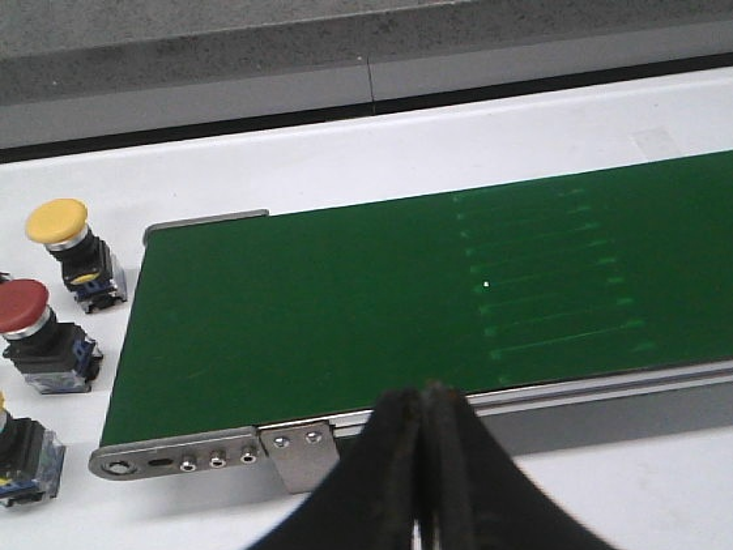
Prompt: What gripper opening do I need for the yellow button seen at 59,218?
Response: 0.036 m

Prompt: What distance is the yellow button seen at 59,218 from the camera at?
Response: 0.406 m

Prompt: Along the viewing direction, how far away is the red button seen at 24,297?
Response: 0.365 m

